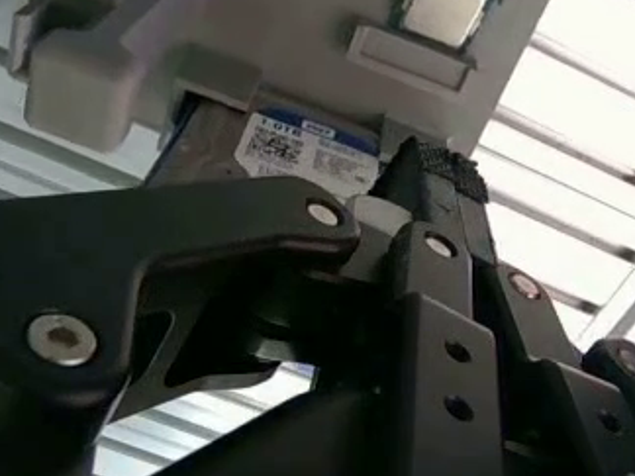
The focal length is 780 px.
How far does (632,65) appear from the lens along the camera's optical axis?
1.156 feet

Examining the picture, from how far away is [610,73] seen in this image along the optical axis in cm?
35.5

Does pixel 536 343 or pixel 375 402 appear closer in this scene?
pixel 375 402

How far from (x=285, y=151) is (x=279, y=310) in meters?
0.222

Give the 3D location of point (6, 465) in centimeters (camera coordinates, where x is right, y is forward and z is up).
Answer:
(-2.8, 7.3, -2.1)

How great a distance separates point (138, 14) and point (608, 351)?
0.201m

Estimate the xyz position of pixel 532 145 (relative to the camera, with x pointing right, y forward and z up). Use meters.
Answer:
(0.107, 0.380, 0.046)

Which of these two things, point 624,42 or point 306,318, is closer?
point 306,318

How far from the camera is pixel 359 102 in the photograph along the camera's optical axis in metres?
0.368

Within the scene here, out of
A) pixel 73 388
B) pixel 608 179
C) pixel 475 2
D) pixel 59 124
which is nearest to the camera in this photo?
pixel 73 388

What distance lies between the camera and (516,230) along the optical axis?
1.336 feet

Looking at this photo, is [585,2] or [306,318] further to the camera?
[585,2]

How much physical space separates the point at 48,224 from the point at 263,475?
36 mm

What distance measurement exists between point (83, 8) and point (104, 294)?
31.0cm

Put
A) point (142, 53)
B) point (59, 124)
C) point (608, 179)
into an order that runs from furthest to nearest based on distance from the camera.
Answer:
point (608, 179)
point (142, 53)
point (59, 124)

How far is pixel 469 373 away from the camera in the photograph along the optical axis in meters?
0.090

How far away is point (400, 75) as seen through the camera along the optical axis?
1.143 ft

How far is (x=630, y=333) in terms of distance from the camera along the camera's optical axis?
43.3 cm

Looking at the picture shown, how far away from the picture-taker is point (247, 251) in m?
0.099

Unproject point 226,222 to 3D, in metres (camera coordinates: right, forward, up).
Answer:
(-0.011, 0.101, 0.002)

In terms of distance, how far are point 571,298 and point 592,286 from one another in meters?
0.014

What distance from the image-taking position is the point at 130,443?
52.8cm
